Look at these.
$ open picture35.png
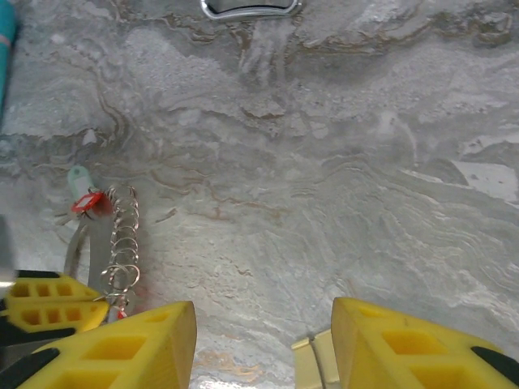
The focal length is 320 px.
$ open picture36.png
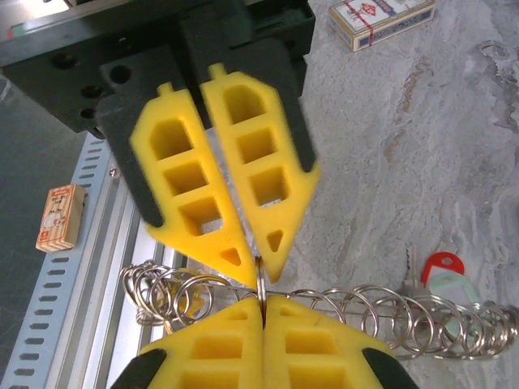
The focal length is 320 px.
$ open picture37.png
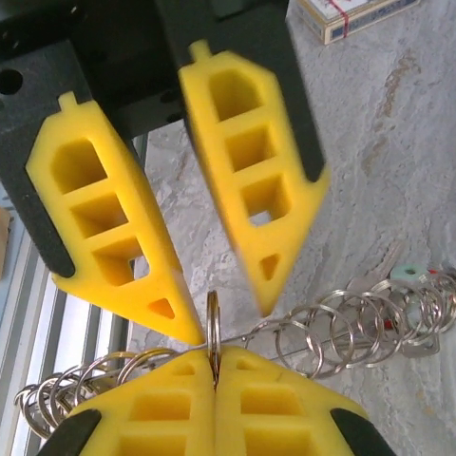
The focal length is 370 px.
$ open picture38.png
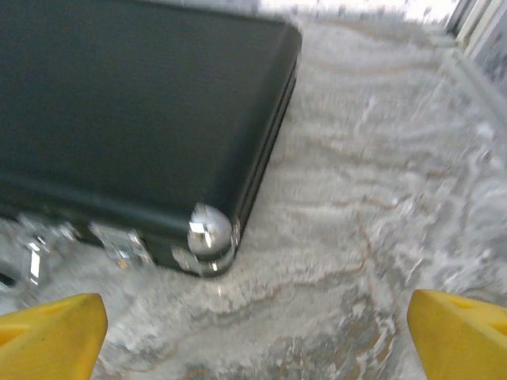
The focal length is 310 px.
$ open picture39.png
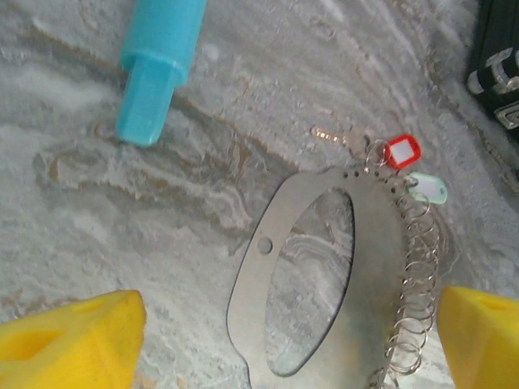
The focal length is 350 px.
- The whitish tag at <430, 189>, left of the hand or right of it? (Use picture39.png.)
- Right
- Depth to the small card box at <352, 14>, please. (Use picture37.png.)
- 11.9 inches
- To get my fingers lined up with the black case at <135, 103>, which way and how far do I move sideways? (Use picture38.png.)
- 2.8 inches left
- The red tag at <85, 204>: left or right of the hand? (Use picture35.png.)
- Left
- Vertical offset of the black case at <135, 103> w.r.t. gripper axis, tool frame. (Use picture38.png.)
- 1.6 inches up
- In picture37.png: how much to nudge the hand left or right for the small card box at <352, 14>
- 4.6 inches right
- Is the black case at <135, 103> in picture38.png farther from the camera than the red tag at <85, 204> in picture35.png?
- No
